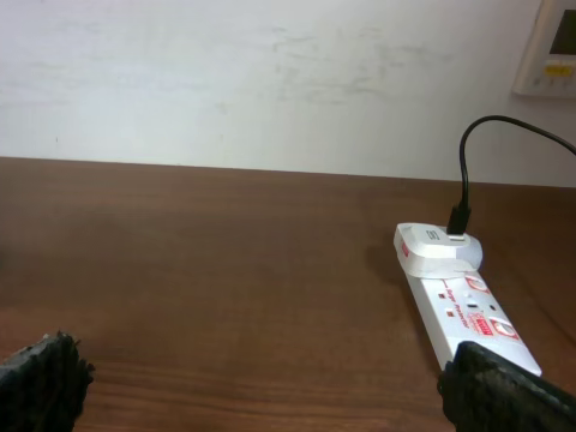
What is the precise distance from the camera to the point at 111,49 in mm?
536

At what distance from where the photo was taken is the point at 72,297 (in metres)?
0.342

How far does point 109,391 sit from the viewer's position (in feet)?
0.868

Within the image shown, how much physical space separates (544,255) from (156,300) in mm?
432

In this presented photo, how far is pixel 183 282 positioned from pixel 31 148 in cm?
42.8

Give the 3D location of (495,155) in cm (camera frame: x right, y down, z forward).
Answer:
(32.2, -9.5, 62.1)

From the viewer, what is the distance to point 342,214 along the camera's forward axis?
516mm

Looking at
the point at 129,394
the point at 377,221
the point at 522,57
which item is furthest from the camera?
the point at 522,57

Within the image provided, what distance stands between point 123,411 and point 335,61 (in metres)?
0.488

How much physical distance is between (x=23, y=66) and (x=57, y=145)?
0.123 meters

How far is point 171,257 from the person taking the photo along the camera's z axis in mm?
406

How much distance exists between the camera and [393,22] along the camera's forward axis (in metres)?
0.525

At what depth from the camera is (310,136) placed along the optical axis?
60.2 centimetres

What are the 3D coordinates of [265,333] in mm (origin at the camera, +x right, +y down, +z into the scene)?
(-19, 98, 325)

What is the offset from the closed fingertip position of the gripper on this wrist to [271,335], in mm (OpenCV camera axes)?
(-8, 64, 228)

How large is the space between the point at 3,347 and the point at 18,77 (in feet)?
1.455

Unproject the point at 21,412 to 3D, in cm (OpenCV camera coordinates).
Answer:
(-5.1, 3.7, 7.1)

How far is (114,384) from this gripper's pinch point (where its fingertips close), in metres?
0.228

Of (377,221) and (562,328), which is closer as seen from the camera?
(562,328)

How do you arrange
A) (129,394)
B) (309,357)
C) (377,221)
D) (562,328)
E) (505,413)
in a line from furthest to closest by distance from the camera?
1. (377,221)
2. (562,328)
3. (309,357)
4. (129,394)
5. (505,413)

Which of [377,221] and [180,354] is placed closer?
[180,354]

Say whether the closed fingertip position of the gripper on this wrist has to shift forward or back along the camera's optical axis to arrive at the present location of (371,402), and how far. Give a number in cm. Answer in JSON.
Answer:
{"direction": "forward", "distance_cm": 18.1}

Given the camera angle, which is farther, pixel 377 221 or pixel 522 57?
pixel 522 57

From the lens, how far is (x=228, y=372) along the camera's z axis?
0.942 ft

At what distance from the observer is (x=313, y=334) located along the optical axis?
328 mm

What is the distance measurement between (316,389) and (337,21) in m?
0.458

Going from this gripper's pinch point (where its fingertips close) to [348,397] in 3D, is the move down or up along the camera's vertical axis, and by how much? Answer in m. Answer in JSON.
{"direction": "down", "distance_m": 0.094}
